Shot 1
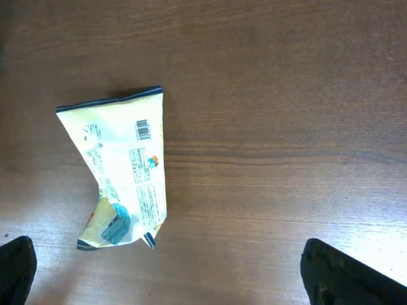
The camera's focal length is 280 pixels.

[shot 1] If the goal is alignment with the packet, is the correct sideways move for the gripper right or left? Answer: left
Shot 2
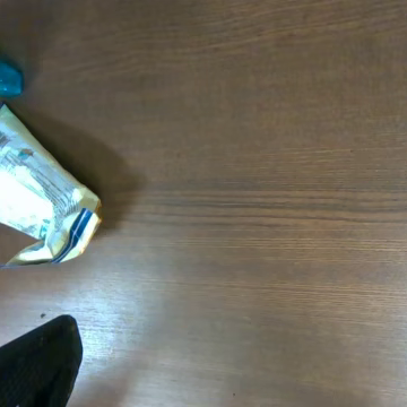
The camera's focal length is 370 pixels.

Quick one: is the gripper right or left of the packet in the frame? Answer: right
